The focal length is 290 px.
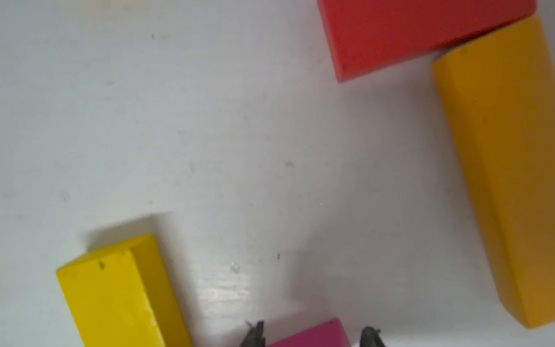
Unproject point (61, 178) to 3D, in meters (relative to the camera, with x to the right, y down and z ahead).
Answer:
(-0.080, 0.002, 0.117)

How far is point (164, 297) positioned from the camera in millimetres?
112

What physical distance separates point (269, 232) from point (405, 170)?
0.05 m

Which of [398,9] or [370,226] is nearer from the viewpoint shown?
[398,9]

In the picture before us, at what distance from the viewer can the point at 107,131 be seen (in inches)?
4.42

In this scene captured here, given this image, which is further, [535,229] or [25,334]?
[25,334]

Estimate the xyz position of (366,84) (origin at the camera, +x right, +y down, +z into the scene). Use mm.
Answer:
(31, -29, 100)

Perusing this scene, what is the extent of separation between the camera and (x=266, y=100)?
0.10m

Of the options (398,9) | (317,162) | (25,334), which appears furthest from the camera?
(25,334)

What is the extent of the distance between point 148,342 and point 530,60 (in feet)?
0.50

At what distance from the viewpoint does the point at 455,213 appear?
10.3 cm

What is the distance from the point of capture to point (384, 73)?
0.10 m

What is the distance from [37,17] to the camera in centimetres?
11.1

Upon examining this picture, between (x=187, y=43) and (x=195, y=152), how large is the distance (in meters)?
0.04

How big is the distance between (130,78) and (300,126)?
0.06 meters

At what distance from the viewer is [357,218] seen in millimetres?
106

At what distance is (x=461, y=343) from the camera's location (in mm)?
109

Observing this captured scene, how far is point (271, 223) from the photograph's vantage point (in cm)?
10.9

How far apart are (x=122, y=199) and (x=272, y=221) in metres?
0.06

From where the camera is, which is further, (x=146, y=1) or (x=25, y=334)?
(x=25, y=334)

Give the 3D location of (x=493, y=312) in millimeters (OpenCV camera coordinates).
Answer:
(85, 51, 106)

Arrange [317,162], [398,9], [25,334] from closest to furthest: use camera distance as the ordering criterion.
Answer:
[398,9], [317,162], [25,334]

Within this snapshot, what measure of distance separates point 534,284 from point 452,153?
0.156 ft
